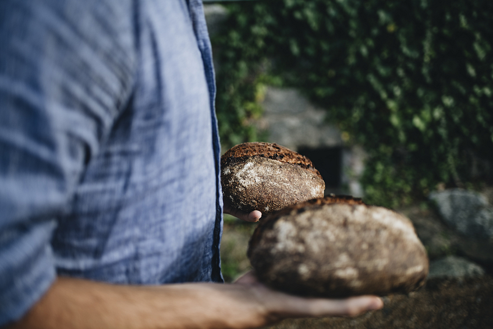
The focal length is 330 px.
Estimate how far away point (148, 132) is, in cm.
35.1
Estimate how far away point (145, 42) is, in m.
0.33
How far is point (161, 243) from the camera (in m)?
0.41
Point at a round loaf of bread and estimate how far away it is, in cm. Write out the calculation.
Position in the image: (338, 250)
Opposite edges: (249, 245), (427, 257)
Span in pixels = √((427 − 249)² + (257 − 245)²) = 178 px
True span ≈ 23.5 cm
Depth = focal length × true span / span in pixels = 330 × 23.5 / 178 = 43.6 cm
